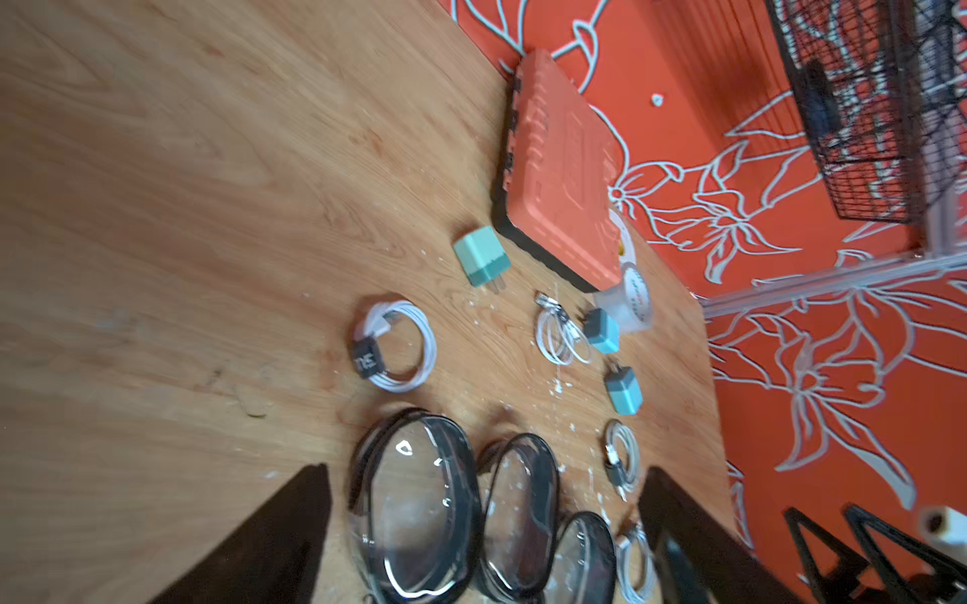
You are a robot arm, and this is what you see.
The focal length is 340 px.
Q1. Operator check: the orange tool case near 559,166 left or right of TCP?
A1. Right

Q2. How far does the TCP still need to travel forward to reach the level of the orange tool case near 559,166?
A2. 34.3 cm

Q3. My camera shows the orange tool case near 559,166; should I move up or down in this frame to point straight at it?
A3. Up

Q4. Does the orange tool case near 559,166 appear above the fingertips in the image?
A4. Yes

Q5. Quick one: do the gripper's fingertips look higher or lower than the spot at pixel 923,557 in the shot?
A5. Higher

